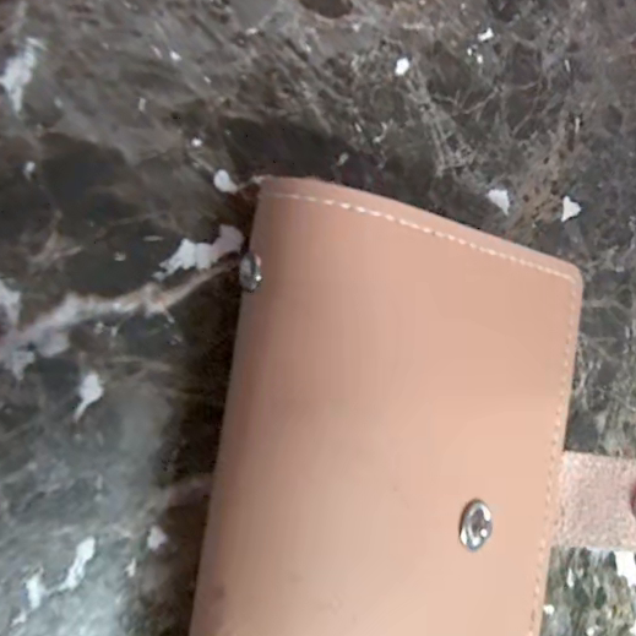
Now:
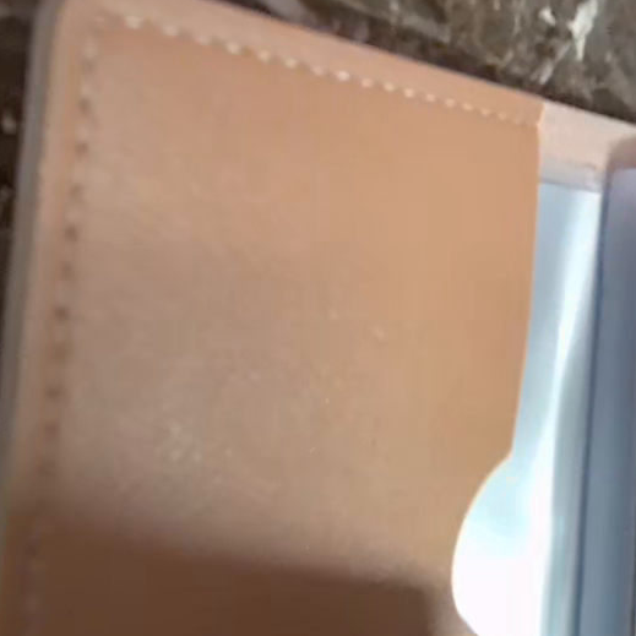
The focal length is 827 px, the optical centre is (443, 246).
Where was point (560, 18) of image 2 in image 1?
out of view
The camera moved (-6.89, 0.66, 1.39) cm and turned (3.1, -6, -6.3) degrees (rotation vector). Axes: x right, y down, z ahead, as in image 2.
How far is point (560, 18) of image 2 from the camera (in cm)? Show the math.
In image 1: out of view, so can't triangulate
Depth by eye ≈ 11.6 cm
